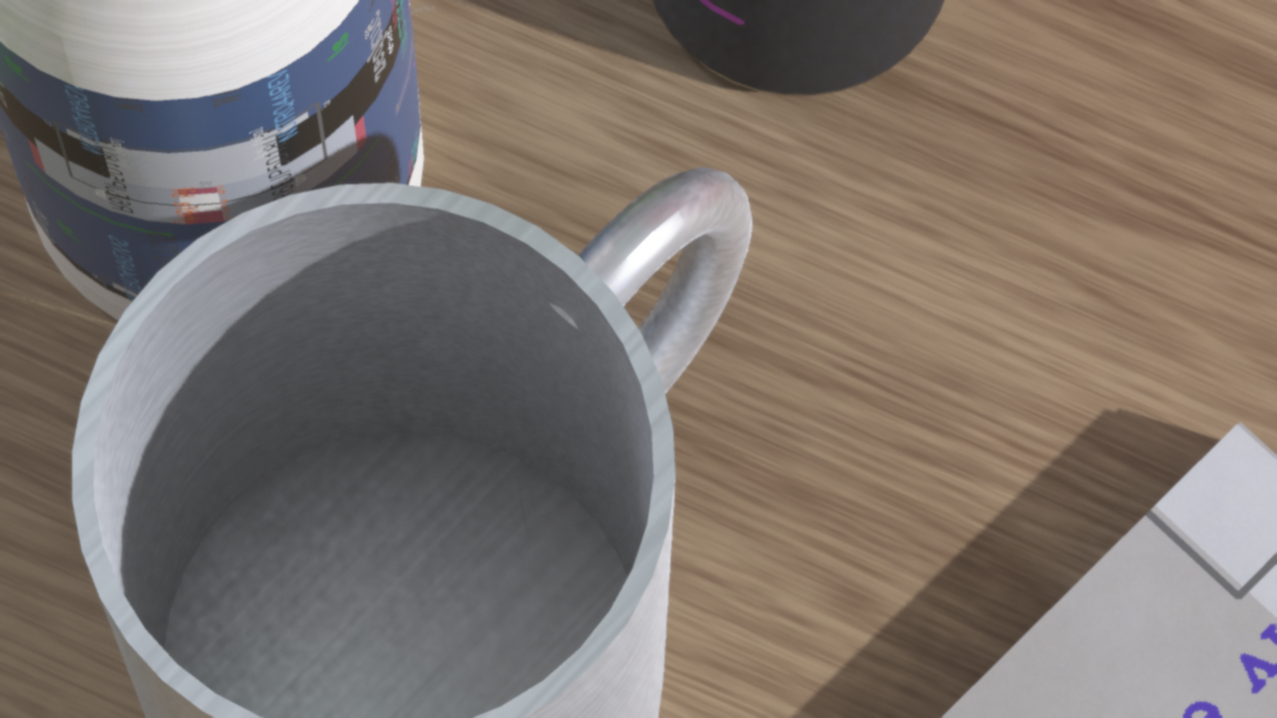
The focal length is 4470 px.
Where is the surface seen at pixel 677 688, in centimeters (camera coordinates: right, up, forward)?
(0.6, -5.4, 72.7)

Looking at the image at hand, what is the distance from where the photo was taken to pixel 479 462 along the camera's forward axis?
28.93 inches

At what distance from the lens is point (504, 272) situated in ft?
2.13

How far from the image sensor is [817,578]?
73.3cm

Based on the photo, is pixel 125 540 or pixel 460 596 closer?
pixel 125 540

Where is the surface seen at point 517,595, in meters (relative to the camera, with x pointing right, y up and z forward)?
(-0.020, -0.039, 0.727)

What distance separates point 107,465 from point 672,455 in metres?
0.08

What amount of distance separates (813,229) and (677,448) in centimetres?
4.5

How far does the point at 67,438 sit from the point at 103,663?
0.128 feet

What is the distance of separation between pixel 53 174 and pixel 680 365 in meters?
0.10

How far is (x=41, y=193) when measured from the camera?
70.8 centimetres

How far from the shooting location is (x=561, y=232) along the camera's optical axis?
752mm

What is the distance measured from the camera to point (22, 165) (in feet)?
2.31

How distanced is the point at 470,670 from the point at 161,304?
0.12 metres

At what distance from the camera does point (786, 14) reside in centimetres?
72.3

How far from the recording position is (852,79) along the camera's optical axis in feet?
2.47

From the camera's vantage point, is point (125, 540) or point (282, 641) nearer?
point (125, 540)

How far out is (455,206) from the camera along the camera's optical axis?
63.5cm

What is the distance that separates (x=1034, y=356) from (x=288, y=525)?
127mm

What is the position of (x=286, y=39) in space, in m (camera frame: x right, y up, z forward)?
(-0.050, 0.045, 0.636)
